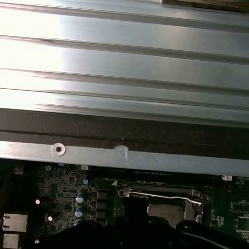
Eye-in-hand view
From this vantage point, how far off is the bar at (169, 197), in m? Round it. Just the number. 0.22
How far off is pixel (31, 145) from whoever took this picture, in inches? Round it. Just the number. 3
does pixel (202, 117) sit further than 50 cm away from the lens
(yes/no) No.
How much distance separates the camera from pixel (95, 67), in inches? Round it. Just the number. 10
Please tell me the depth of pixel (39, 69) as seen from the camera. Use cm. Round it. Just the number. 25
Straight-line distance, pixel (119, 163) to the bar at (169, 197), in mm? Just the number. 168
